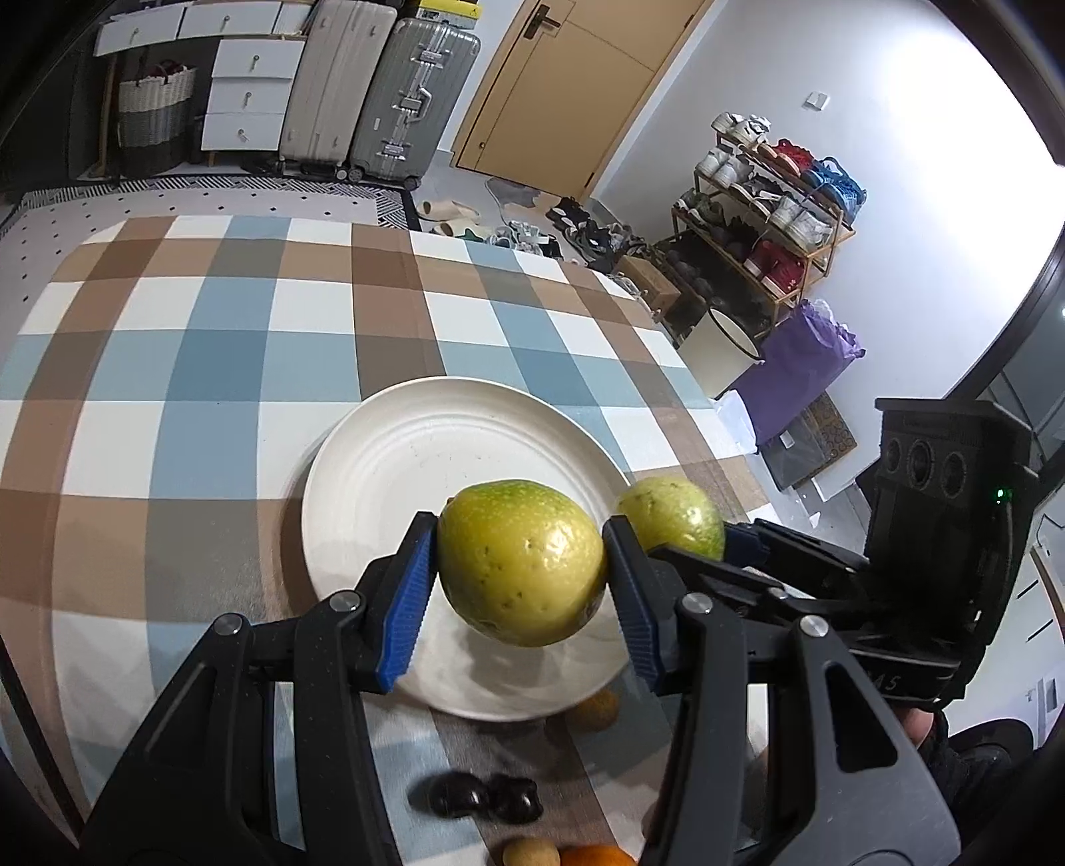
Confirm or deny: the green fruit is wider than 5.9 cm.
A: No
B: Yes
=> A
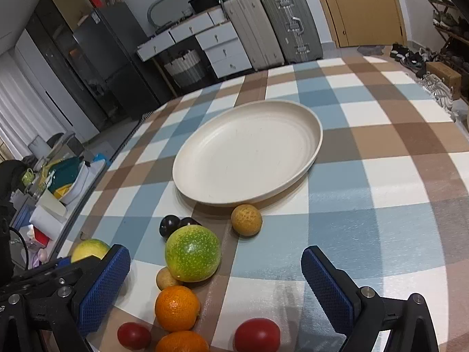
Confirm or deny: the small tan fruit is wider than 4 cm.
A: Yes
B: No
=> B
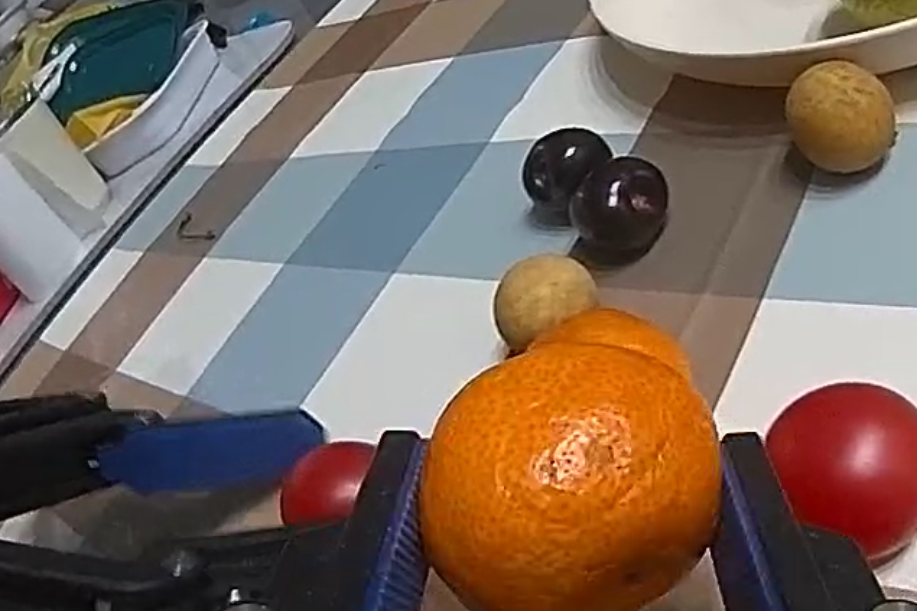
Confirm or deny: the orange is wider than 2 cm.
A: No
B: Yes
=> B
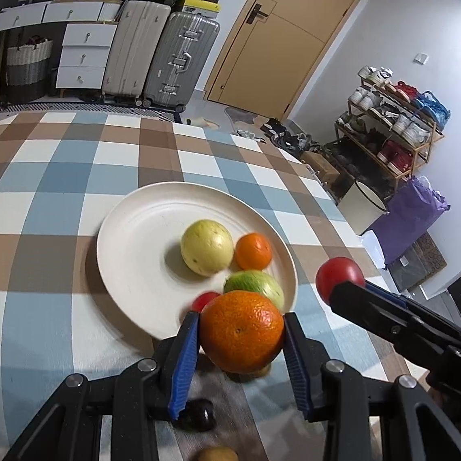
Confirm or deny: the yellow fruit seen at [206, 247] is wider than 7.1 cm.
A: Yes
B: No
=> B
